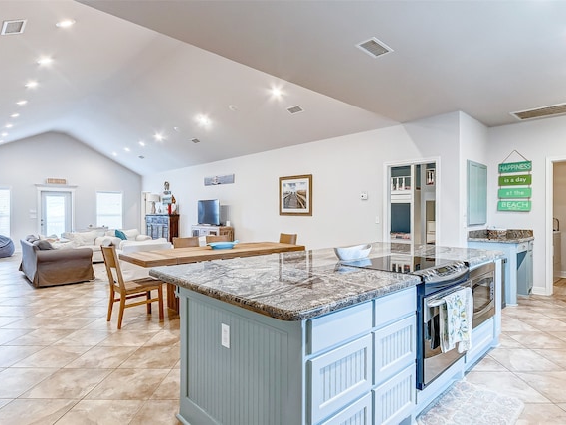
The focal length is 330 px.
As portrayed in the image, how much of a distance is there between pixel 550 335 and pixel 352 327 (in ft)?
10.3

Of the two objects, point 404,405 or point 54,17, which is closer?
point 404,405

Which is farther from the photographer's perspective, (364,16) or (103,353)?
(103,353)

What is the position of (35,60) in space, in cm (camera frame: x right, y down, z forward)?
(-339, -209, 468)

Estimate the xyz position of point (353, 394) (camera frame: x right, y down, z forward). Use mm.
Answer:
(321, 824, 1492)

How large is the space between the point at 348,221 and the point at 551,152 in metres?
3.21

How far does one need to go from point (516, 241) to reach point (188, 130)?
6826mm

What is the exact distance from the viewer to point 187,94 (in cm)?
641

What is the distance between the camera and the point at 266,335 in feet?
4.69

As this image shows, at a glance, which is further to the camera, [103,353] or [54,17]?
[54,17]

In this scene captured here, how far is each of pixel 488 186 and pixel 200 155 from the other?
6816 millimetres

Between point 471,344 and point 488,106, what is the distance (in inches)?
127

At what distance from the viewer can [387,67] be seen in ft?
10.4

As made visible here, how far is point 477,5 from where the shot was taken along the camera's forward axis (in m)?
2.25

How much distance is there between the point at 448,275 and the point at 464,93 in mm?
2727

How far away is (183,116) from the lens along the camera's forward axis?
23.9 feet

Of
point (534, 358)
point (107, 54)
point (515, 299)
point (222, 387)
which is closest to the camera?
point (222, 387)

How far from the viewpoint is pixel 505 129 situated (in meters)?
5.17

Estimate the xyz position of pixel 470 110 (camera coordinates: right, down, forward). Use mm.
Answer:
(2579, -1398, 4474)

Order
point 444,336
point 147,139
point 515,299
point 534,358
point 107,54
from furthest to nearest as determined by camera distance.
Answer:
1. point 147,139
2. point 107,54
3. point 515,299
4. point 534,358
5. point 444,336

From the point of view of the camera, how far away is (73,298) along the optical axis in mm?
5037

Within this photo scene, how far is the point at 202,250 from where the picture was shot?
4.30 m

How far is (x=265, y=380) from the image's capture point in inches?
56.8
